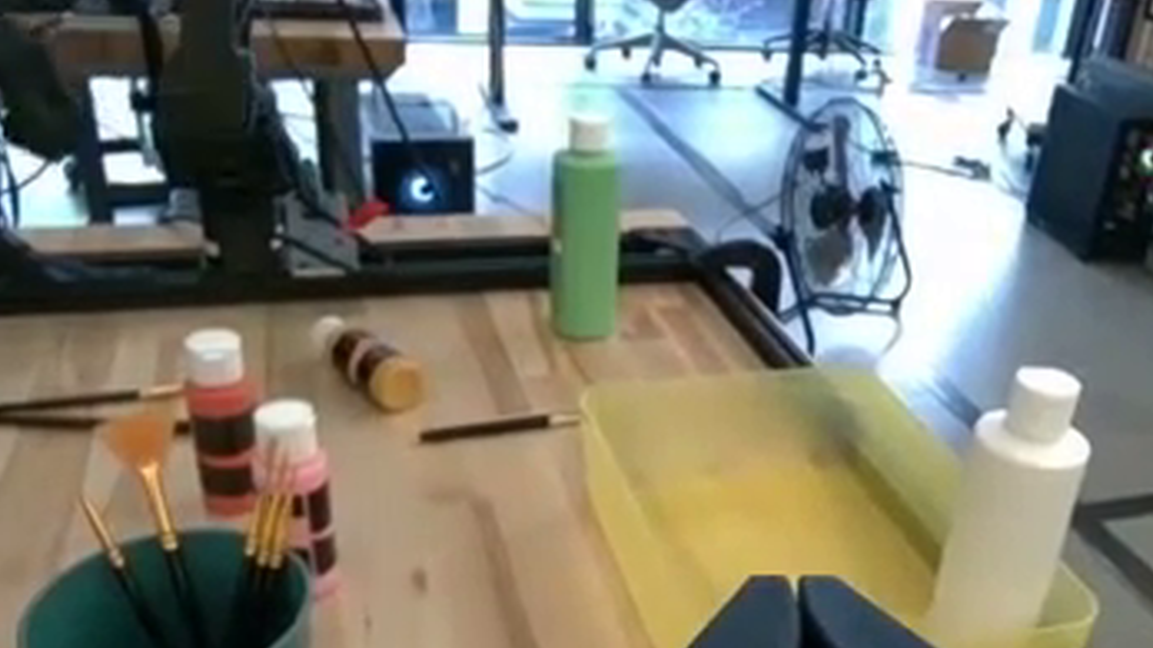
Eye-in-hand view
After a 180-degree roll of the camera about its lens axis, is the paintbrush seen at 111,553 pictured to the right or left of the white bottle seen at 1028,460? Answer in JSON.

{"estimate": "right"}

If the white bottle seen at 1028,460 tows the paintbrush behind it, which way is the pair heading in the image, right or left? Answer in JSON.

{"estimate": "right"}

Pulling the tray seen at 769,473 to centre it in the picture: is the leading edge its left or right side? Answer in JSON.

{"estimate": "left"}

